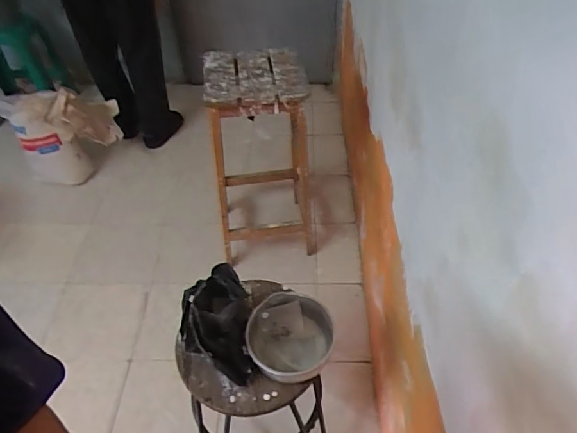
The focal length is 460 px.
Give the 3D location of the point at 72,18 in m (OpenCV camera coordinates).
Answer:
(-1.025, -0.939, 2.200)

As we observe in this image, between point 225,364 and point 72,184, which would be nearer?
point 225,364

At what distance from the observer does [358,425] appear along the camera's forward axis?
1374 millimetres

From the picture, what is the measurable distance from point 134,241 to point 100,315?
352 millimetres

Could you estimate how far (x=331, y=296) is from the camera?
1723mm

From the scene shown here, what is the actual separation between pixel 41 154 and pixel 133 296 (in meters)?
0.860

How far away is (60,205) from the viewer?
6.602 ft

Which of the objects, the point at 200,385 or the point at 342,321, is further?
the point at 342,321

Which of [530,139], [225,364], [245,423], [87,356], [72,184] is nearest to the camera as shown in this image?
[225,364]

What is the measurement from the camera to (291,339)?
1027mm

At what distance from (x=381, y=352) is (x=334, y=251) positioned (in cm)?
64.3

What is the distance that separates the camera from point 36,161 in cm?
209.5

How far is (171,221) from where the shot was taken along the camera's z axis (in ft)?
6.107

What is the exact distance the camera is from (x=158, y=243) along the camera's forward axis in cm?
184.0

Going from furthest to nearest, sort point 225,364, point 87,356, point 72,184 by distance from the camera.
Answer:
point 72,184, point 87,356, point 225,364

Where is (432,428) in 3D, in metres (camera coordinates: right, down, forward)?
(0.248, 0.364, 0.797)

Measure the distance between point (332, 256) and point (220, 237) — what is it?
1.497 feet

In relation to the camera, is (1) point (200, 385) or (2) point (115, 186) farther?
(2) point (115, 186)

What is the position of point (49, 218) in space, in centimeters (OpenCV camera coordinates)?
(-101.5, 0.7, 196.2)

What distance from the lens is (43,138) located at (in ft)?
6.165

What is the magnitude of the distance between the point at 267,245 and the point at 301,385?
2.966 ft

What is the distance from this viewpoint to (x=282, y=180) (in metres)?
1.991

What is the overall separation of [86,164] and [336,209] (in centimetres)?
112.4
